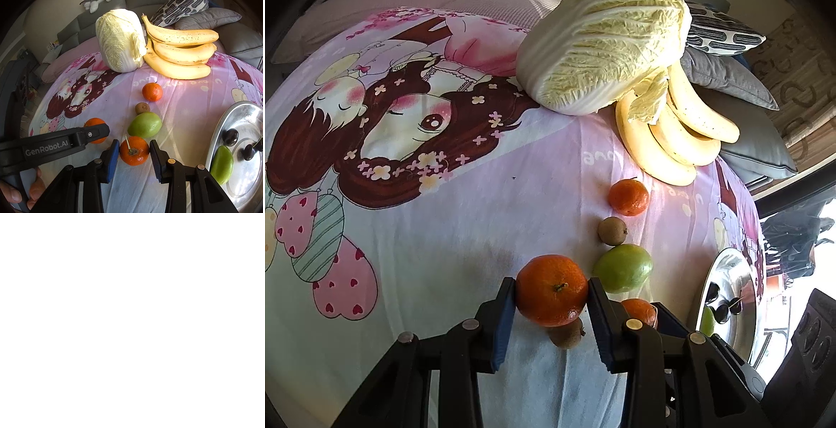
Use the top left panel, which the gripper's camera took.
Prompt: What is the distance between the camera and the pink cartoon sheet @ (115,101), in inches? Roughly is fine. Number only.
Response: 8

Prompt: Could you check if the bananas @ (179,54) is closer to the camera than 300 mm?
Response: yes

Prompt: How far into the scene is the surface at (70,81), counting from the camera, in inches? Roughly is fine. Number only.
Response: 13

